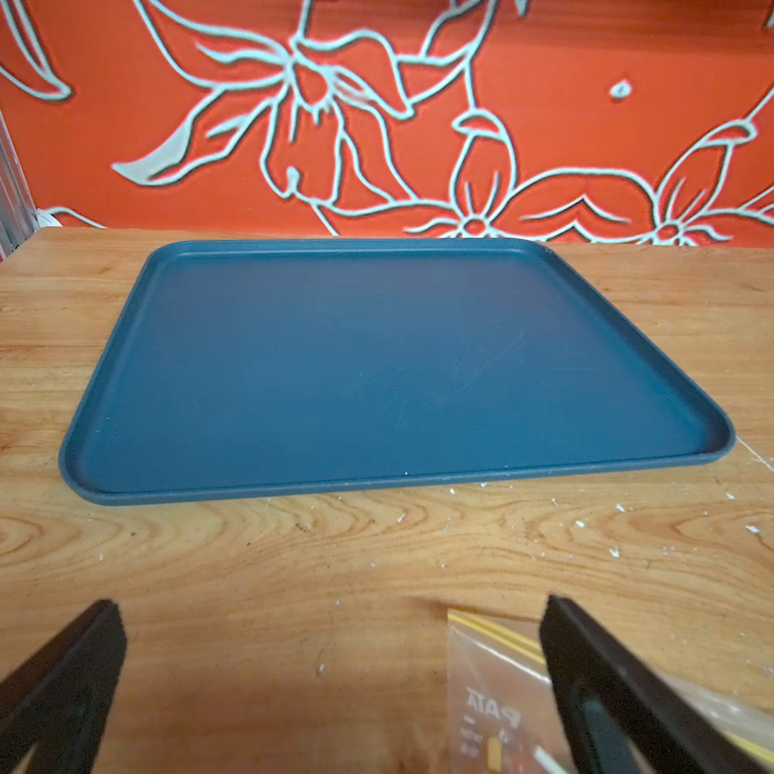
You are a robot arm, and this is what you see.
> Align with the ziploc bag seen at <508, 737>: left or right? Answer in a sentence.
The ziploc bag seen at <508, 737> lies to the gripper's right.
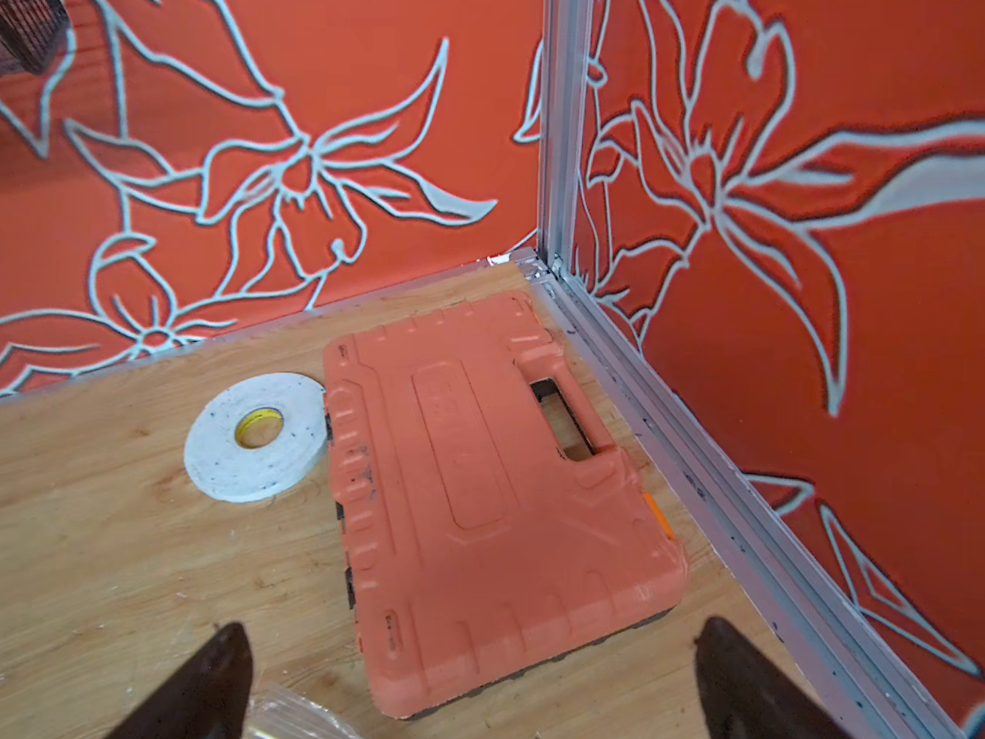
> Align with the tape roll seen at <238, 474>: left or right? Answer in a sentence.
The tape roll seen at <238, 474> lies to the gripper's left.
